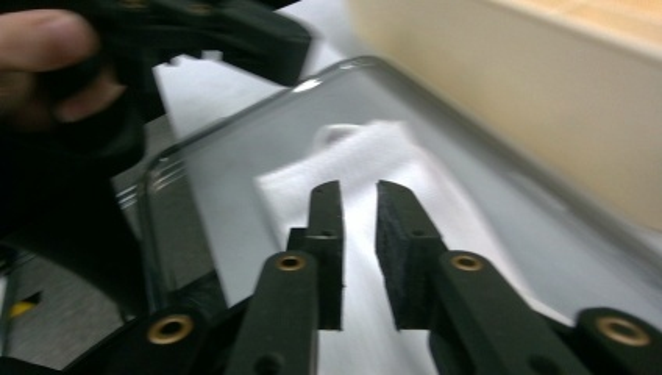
[request] Let me know the depth of the spot at [294, 138].
A. 0.426 metres
B. 0.236 metres
[reply] B.
[request] Need depth of the spot at [603, 214] from the camera.
A. 0.094 metres
B. 0.153 metres
[reply] B.
[request] In terms of distance from the camera, does the spot at [506, 222] exceed the spot at [241, 155]?
A. No
B. Yes
[reply] A.
[request] Can you tell me whether the spot at [131, 271] or the spot at [583, 75] is closer to the camera?
A. the spot at [131, 271]
B. the spot at [583, 75]
[reply] B.
[request] Estimate the true distance between the spot at [131, 271] and the spot at [583, 75].
A. 0.851 metres
B. 3.425 metres
C. 1.707 metres
D. 0.424 metres
[reply] D.
[request] What depth would a depth sensor at the camera report for the spot at [17, 303]?
A. 0.667 metres
B. 1.035 metres
[reply] B.
